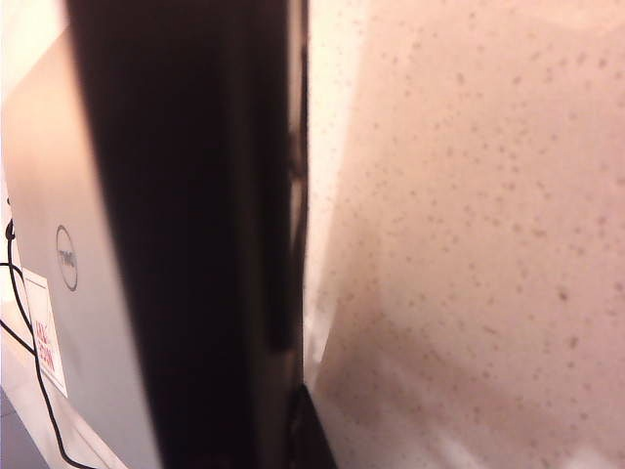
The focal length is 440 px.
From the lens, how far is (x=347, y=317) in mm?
133

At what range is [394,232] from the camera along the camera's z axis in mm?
116

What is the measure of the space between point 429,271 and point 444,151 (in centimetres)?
2.9

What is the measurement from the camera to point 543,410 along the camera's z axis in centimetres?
9.5

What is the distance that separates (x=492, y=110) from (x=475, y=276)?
36 millimetres

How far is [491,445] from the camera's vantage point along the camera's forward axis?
10.5cm

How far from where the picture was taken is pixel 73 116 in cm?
22.5

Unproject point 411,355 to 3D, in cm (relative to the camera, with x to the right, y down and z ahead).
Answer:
(2.5, 3.2, 11.8)

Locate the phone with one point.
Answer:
(187, 234)

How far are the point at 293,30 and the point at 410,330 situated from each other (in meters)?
0.086

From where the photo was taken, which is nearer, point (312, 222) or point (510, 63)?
point (510, 63)

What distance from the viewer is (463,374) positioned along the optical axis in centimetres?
10.7

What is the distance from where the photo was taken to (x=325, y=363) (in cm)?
14.4

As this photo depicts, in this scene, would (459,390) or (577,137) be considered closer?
(577,137)

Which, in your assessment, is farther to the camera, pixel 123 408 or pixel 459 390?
pixel 123 408

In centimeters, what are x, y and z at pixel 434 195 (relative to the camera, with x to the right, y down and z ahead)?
(2.8, -0.9, 10.6)

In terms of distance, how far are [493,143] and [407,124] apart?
0.87 inches

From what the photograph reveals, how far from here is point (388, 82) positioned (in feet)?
0.361
